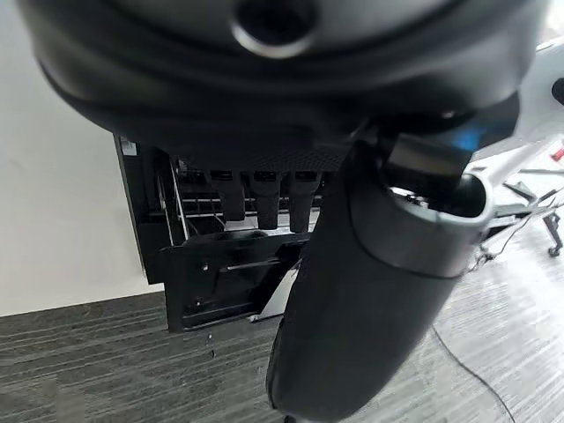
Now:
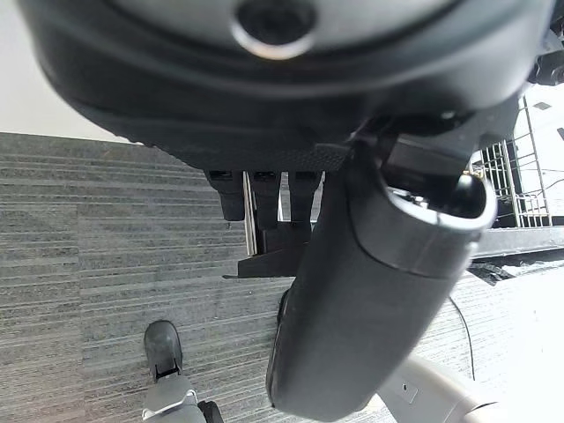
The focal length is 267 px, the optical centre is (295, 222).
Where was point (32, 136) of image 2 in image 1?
[16, 314]
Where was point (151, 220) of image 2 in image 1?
[132, 371]
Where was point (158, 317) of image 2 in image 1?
out of view
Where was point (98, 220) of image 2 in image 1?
[78, 386]
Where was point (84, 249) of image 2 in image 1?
[64, 422]
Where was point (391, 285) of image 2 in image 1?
on the gripper
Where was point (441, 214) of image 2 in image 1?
on the gripper
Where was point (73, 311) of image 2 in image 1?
out of view
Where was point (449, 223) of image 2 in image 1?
on the gripper
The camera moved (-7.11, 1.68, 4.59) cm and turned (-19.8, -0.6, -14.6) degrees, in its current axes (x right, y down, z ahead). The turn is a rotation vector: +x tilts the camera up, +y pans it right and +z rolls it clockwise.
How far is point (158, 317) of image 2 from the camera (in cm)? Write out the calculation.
Same point in image 1: out of view, so can't triangulate
Depth by eye ~ 58.9 cm
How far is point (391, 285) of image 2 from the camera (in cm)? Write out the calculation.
Same point in image 1: it moves with the camera, so can't triangulate
Depth by eye ~ 5.7 cm
